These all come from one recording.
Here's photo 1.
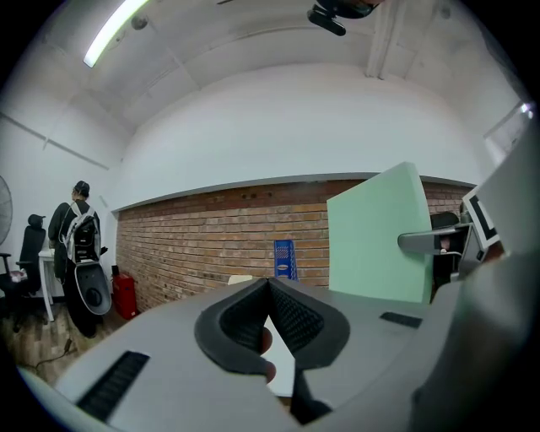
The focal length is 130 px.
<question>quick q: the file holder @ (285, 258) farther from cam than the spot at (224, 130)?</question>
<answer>Nope</answer>
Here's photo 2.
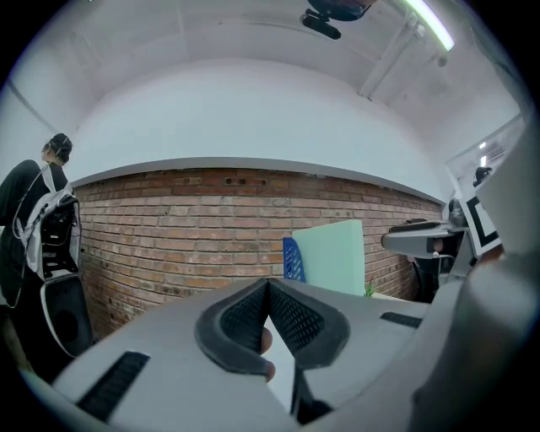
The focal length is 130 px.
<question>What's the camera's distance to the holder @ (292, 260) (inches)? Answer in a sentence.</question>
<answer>In this image, the depth of the holder @ (292, 260) is roughly 15.0 inches.</answer>
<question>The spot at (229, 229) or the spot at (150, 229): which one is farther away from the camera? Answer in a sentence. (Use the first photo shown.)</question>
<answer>Of the spot at (229, 229) and the spot at (150, 229), the one farther from the camera is the spot at (150, 229).</answer>
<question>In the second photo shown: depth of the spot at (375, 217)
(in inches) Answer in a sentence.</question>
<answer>Seen from the camera, the spot at (375, 217) lies at a depth of 29.7 inches.</answer>
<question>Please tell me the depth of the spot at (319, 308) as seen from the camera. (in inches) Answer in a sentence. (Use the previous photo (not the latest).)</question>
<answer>The z-distance from the camera to the spot at (319, 308) is 2.3 inches.</answer>
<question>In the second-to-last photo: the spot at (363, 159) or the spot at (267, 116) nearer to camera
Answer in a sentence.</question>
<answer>Comparing the spot at (363, 159) with the spot at (267, 116), the nearer to the camera is the spot at (363, 159).</answer>
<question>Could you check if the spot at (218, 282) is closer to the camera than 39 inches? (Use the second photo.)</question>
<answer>Yep</answer>
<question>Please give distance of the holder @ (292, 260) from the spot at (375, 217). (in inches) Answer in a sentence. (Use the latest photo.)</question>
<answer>The segment joining the holder @ (292, 260) and the spot at (375, 217) has a length of 31.3 inches.</answer>
